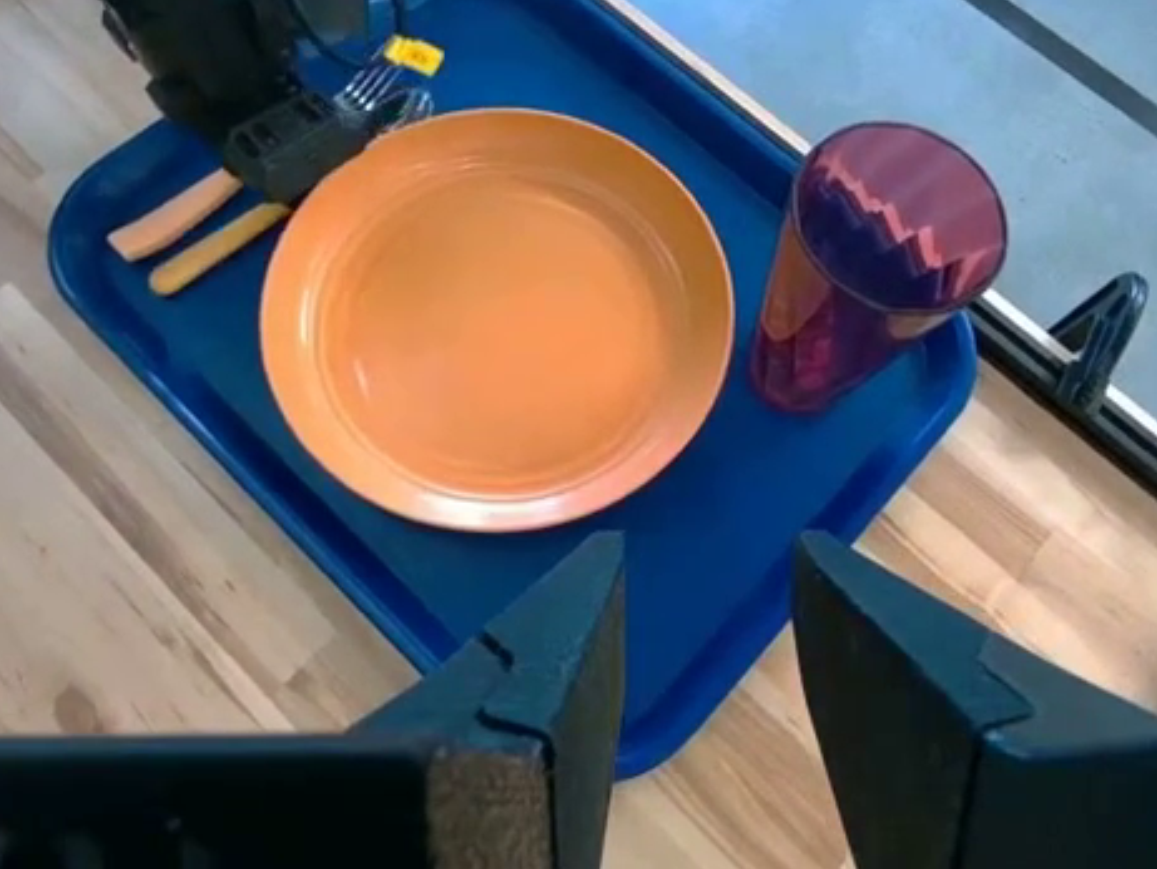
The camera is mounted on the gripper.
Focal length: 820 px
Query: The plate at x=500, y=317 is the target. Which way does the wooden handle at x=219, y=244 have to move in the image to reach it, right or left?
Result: right
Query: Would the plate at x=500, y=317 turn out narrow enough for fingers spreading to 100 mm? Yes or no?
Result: no
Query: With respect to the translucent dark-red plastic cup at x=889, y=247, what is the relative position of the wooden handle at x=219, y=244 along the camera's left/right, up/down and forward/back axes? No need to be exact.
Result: 342 mm left / 32 mm up / 138 mm forward
